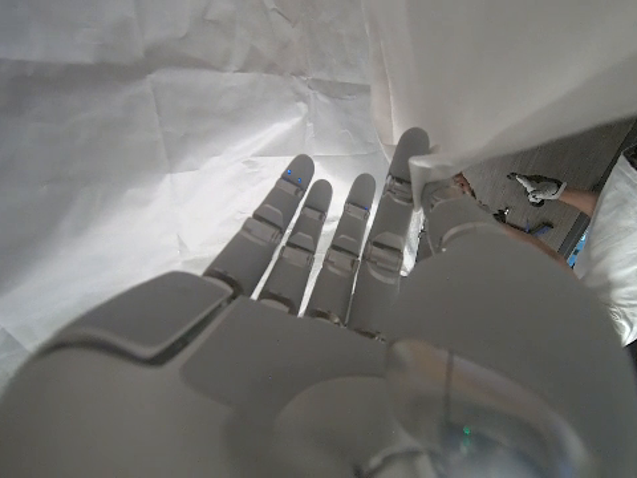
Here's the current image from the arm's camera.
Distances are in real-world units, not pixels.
Q1. Can you measure the spot at pixel (98, 287) to the spot at pixel (134, 125)? No need to be exact.
A1. distance from the spot at pixel (98, 287) to the spot at pixel (134, 125) is roughly 26 centimetres

Q2. More than 110 centimetres between the camera and the spot at pixel (167, 114)? (yes/no)
A2. no

Q3. Check whether the distance from the camera to the spot at pixel (134, 125) exceeds 90 centimetres. (yes/no)
A3. no

Q4. Work out how far the spot at pixel (20, 267) is from the camera's viewpoint. No need to be exact.
A4. Along the camera's viewing axis, the spot at pixel (20, 267) is 41 centimetres out.

Q5. what is distance between the spot at pixel (167, 114) and the spot at pixel (20, 267)
No need to be exact.
A5. The 3D distance between the spot at pixel (167, 114) and the spot at pixel (20, 267) comes to 26 centimetres.

Q6. Not the pixel distance, the real one: how far is the spot at pixel (108, 152) from the spot at pixel (202, 175)? No need to be exact.
A6. The Euclidean distance from the spot at pixel (108, 152) to the spot at pixel (202, 175) measures 12 centimetres.

